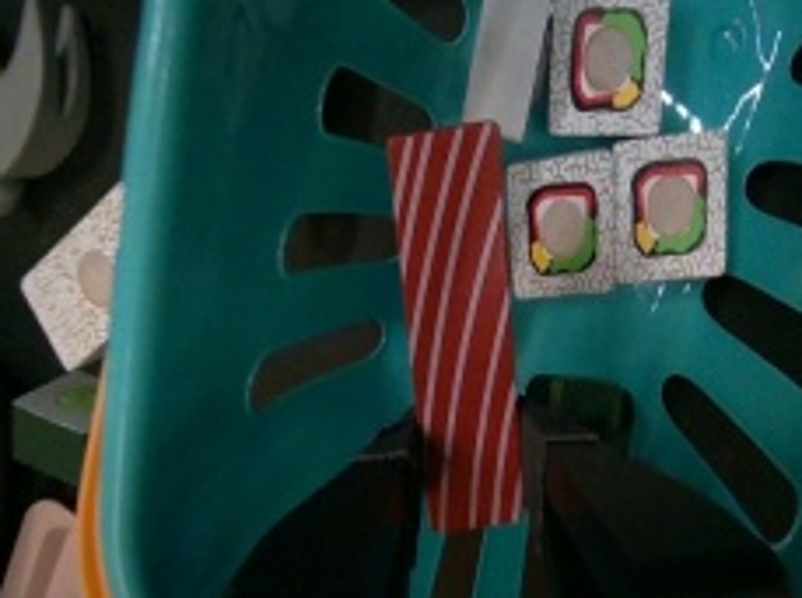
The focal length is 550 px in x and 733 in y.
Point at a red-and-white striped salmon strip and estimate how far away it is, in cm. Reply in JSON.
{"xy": [460, 326], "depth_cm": 12.7}
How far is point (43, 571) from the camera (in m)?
0.293
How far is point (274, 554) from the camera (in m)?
0.082
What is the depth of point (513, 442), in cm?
13.2
